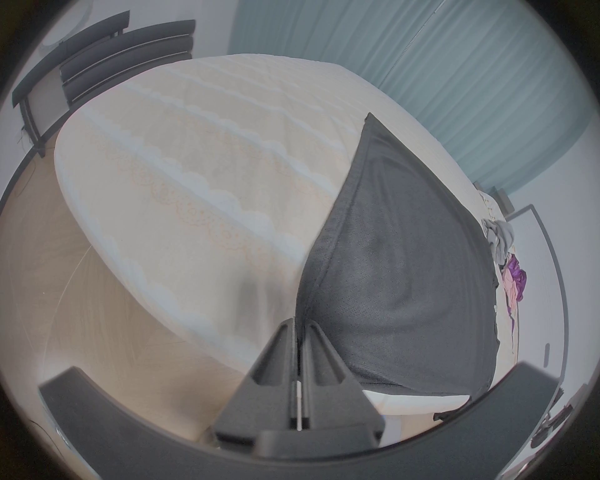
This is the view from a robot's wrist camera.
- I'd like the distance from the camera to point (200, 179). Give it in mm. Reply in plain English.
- 107 mm from the camera.
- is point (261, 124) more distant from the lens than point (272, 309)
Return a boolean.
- True
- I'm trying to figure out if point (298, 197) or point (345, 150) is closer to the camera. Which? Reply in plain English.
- Point (298, 197) is in front.
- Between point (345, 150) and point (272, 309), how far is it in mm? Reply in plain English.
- Best guess: 200 mm.
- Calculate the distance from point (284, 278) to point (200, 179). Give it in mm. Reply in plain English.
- That's roughly 96 mm.
